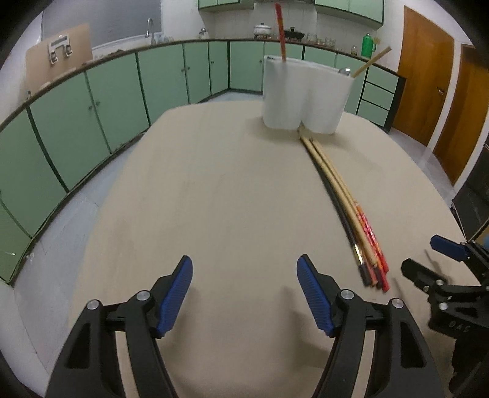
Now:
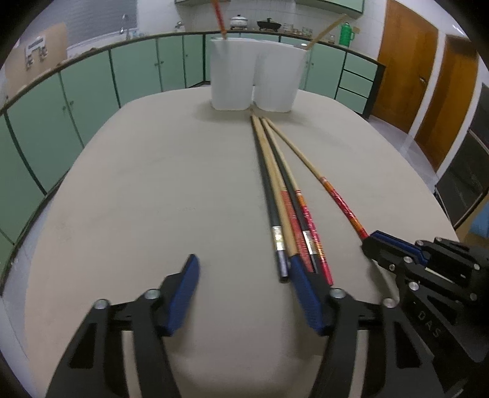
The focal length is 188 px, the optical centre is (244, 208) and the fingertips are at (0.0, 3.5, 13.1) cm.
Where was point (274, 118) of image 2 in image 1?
[321, 141]
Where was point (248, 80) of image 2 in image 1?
[300, 103]
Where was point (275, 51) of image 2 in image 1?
[327, 77]
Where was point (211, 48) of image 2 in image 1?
[269, 70]
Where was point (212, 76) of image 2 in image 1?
[266, 95]
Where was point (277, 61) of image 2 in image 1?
[328, 86]
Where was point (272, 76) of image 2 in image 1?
[322, 99]
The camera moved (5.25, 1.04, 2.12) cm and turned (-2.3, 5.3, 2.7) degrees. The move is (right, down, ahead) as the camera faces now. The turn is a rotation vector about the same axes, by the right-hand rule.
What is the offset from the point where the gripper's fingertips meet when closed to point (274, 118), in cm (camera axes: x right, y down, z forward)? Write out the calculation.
In image 1: (321, 141)
Lens distortion: too large to triangulate
Depth ≈ 26.7 cm
Right of the camera ≈ 4.6 cm
Down from the camera ≈ -13.9 cm
From the fingertips = (right, down, depth) - fingertips = (4.6, -13.9, 26.7) - (0.0, 3.5, 13.1) = (4.6, -17.4, 13.6) cm
Between the fingers? no
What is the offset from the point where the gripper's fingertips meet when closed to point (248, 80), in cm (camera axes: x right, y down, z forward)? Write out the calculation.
In image 1: (300, 103)
Lens distortion: too large to triangulate
Depth ≈ 23.7 cm
Right of the camera ≈ 0.6 cm
Down from the camera ≈ -19.3 cm
From the fingertips = (right, down, depth) - fingertips = (0.6, -19.3, 23.7) - (0.0, 3.5, 13.1) = (0.6, -22.8, 10.6) cm
Between the fingers? no
